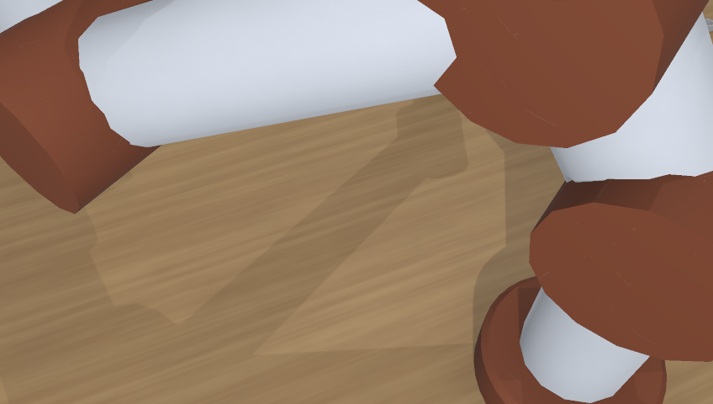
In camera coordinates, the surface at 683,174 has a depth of 20.8cm.
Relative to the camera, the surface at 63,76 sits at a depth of 25.4cm.
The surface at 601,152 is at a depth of 21.2cm.
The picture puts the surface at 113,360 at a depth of 39.1cm.
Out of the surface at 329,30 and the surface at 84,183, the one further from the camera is the surface at 84,183.
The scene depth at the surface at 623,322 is 24.4cm.
